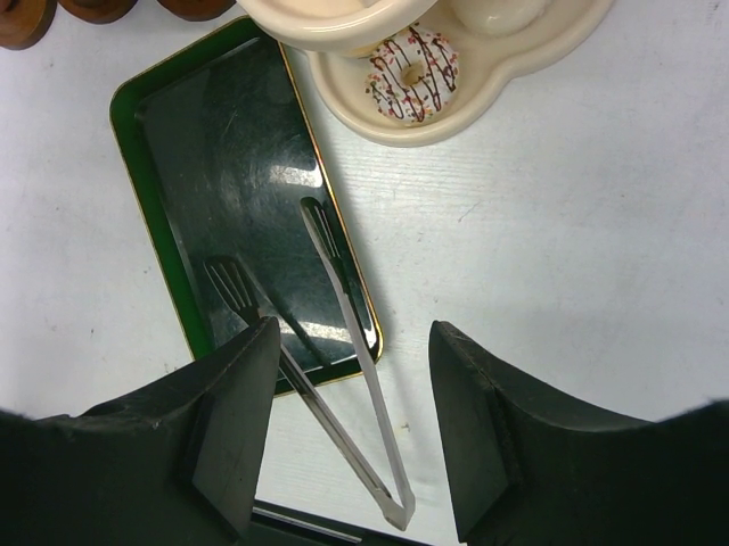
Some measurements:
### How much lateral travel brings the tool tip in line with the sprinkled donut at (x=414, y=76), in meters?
Right by 0.041 m.

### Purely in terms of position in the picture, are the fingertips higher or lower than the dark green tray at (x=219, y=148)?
Lower.

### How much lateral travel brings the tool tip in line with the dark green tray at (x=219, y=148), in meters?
Left by 0.128 m.

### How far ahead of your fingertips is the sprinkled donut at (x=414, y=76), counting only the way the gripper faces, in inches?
Around 9.6 in.

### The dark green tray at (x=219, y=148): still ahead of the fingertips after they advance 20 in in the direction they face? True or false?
False.

